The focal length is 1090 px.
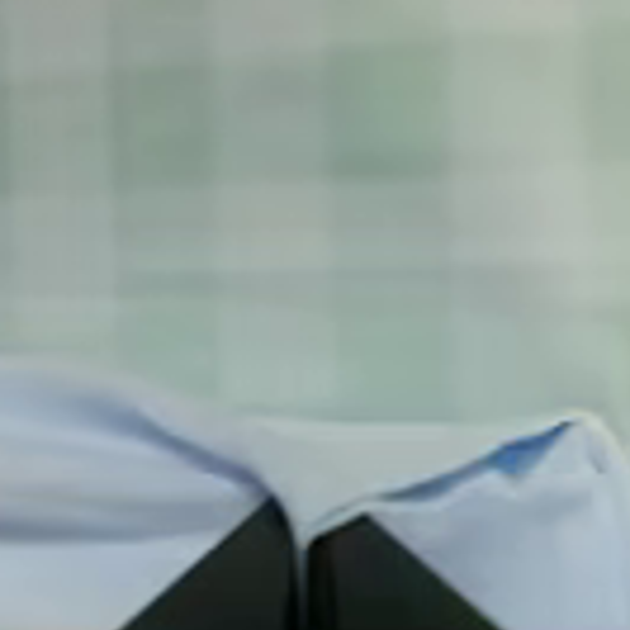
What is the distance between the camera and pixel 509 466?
34.2cm

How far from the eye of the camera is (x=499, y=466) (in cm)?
34.3

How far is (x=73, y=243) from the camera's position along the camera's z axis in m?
0.39

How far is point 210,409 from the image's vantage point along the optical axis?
37.3 cm

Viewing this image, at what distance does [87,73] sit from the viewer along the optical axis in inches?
15.17

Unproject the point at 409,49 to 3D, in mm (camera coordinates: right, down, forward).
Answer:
(30, -85, 347)

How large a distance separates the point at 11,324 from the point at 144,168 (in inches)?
3.09

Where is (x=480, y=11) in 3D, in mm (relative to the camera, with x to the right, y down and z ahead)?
(52, -95, 339)

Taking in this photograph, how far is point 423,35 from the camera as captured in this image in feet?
1.13

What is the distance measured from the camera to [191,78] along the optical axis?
37.2cm

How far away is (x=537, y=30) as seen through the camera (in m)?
0.33

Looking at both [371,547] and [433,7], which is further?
[433,7]

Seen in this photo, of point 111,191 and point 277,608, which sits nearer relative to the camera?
point 277,608

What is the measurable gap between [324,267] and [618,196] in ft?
0.31

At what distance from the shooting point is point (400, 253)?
35.0cm

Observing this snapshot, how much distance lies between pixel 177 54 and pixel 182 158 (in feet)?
0.12

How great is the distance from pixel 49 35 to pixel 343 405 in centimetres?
17.1

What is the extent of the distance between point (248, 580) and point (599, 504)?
0.668ft

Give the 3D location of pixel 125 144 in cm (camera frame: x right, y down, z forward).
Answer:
(-6.7, -6.0, 38.1)

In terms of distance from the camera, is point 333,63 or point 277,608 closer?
point 277,608

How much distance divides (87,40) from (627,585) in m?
0.26
